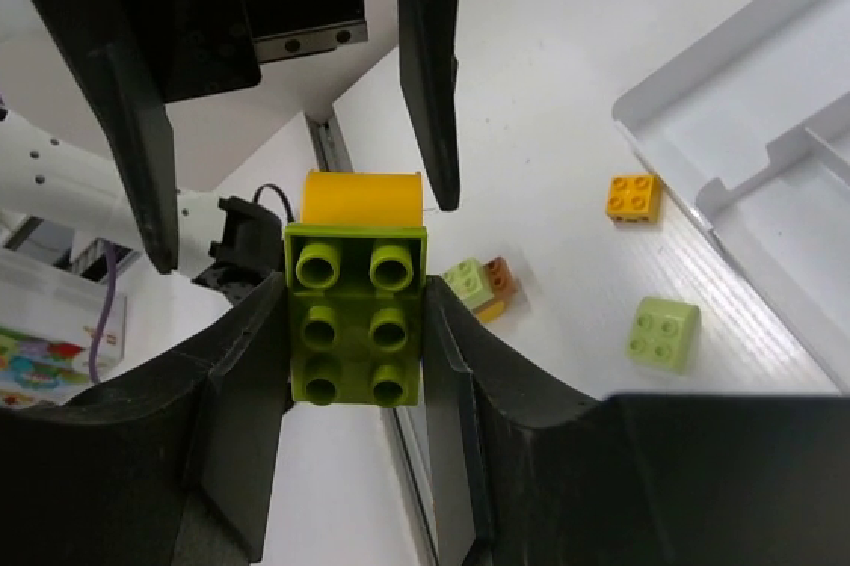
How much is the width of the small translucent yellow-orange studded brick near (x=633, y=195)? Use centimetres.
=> 4 centimeters
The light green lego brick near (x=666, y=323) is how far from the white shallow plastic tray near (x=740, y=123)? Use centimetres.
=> 16 centimeters
